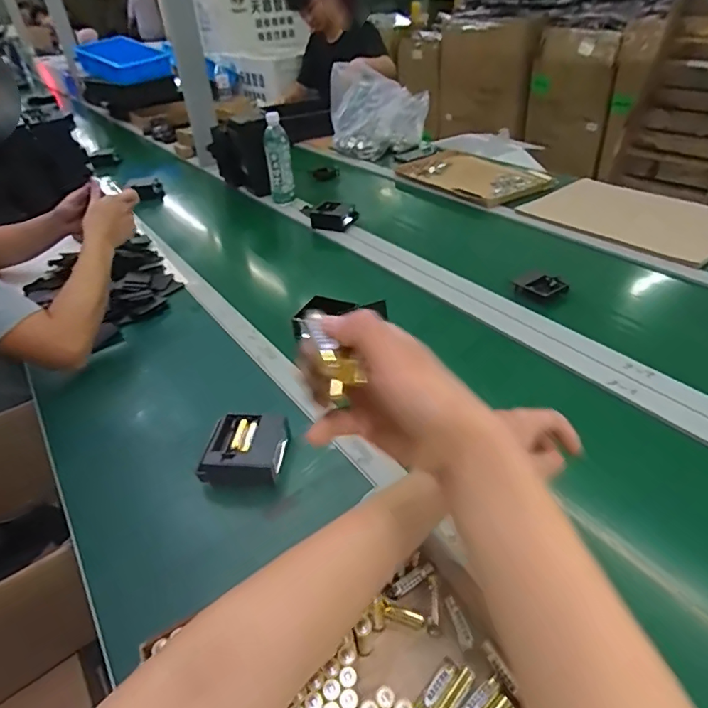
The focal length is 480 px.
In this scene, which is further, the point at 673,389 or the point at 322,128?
the point at 322,128

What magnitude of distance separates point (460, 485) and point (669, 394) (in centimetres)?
53.1

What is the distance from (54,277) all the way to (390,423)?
3.206 feet

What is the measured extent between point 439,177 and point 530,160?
0.902 meters

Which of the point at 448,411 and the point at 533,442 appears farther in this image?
the point at 533,442

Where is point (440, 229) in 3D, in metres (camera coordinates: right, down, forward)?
(0.278, -0.399, 1.527)

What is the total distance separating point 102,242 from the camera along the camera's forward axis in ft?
2.715

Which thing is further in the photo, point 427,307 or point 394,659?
point 427,307

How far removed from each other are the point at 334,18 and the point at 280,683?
2714mm

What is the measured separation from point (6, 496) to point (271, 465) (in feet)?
1.867

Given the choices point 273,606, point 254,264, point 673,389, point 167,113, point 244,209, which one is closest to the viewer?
point 273,606

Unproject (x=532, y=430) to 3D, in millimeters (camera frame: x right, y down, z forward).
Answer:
(165, 71, 440)

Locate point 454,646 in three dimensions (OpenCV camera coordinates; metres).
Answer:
(0.085, 0.247, 0.401)

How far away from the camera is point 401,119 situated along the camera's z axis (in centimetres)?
176.1

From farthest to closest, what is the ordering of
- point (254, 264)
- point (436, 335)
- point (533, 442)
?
point (254, 264) > point (436, 335) > point (533, 442)

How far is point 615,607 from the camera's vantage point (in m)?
0.247

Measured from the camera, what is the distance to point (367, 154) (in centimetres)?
163.3

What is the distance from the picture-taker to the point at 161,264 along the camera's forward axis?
41.02 inches

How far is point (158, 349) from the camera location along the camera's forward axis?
2.673ft

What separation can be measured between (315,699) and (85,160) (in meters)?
1.408

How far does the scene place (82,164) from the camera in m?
1.279

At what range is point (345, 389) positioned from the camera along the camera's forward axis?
11.58 inches

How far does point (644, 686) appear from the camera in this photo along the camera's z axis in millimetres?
233
